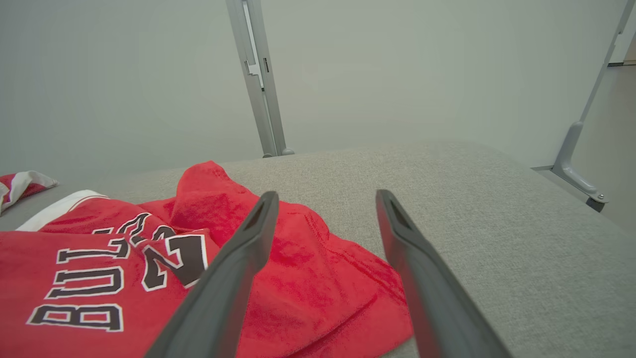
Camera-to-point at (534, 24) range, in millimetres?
610 mm.
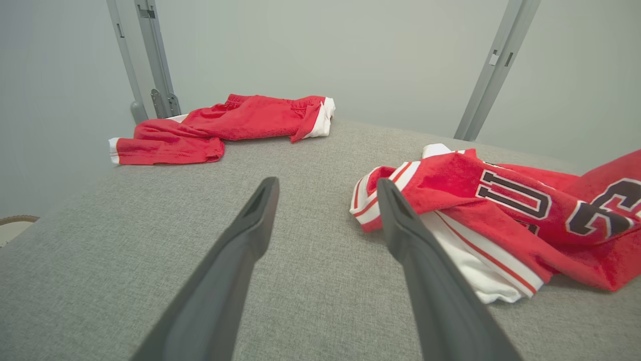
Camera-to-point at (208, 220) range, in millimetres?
238 mm.
